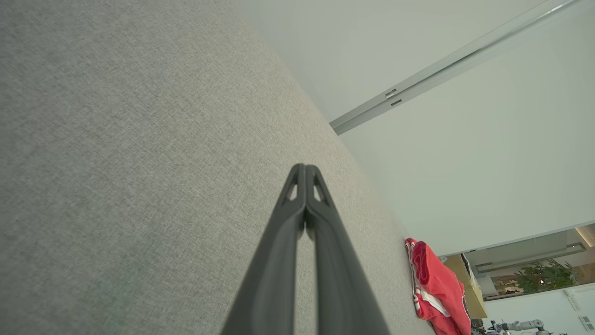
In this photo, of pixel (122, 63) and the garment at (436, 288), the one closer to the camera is pixel (122, 63).
